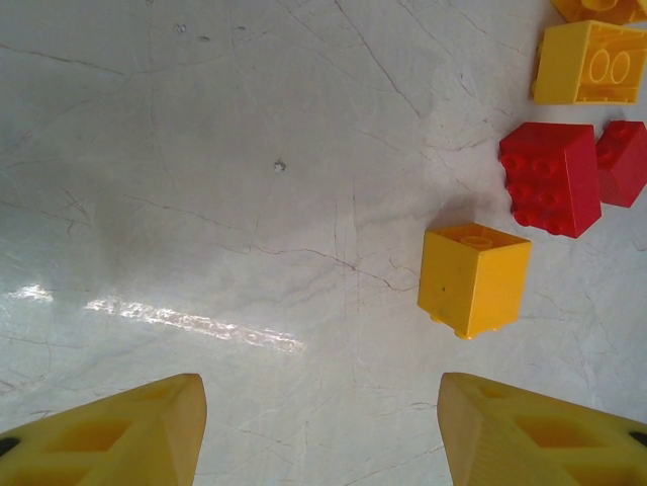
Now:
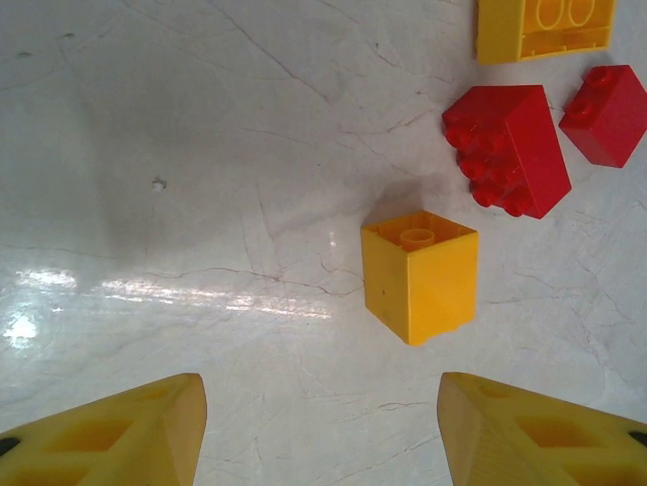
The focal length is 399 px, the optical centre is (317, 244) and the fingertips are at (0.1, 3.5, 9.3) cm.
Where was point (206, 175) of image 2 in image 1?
[317, 164]
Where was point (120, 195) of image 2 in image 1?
[247, 171]
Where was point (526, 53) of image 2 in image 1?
[579, 98]
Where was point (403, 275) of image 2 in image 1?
[471, 271]
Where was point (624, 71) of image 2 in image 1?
[639, 126]
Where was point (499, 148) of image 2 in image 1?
[554, 172]
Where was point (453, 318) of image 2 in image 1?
[500, 318]
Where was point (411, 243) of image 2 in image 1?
[475, 246]
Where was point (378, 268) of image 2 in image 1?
[441, 267]
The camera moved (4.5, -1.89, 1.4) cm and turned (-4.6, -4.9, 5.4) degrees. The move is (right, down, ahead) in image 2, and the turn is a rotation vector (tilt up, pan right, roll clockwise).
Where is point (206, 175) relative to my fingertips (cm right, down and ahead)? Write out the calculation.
Same point in image 1: (317, 164)
Lens distortion: small
Corrected for the turn = (317, 164) rotated by (4.6, 4.9, -5.4) degrees = (342, 129)
Shift in x = 342 − 206 = 136 px
Pixels from centre = 342 − 317 = 25 px
Depth = (focal length × move right − pixels from centre × move ahead) ÷ shift = (399 × 4.5 − 25 × 1.4) ÷ 136 = (1795.5 − 35) ÷ 136 = 1760.5 ÷ 136 = 12.9 cm
Right of the camera = (x − centre x) × depth ÷ focal length = (206 − 317) × 12.9 ÷ 399 = -3.6 cm
Down from the camera = (y − centre y) × depth ÷ focal length = (175 − 244) × 12.9 ÷ 399 = -2.2 cm
From the fingertips = (right, down, depth) − fingertips = (-3.6, -2.2, 12.9) − (0.1, 3.5, 9.3) = (-3.7, -5.7, 3.6) cm
Between the fingers? no
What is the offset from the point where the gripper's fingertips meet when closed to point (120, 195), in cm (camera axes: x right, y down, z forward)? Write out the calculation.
Same point in image 1: (247, 171)
Lens distortion: small
Corrected for the turn = (247, 171) rotated by (4.6, 4.9, -5.4) degrees = (273, 144)
Shift in x = 273 − 120 = 153 px
Pixels from centre = 273 − 317 = -44 px
Depth = (focal length × move right − pixels from centre × move ahead) ÷ shift = (399 × 4.5 − (-44) × 1.4) ÷ 153 = (1795.5 − (-61.6)) ÷ 153 = 1857.1 ÷ 153 = 12.1 cm
Right of the camera = (x − centre x) × depth ÷ focal length = (120 − 317) × 12.1 ÷ 399 = -6.0 cm
Down from the camera = (y − centre y) × depth ÷ focal length = (195 − 244) × 12.1 ÷ 399 = -1.5 cm
From the fingertips = (right, down, depth) − fingertips = (-6.0, -1.5, 12.1) − (0.1, 3.5, 9.3) = (-6.1, -5.0, 2.8) cm
Between the fingers? no
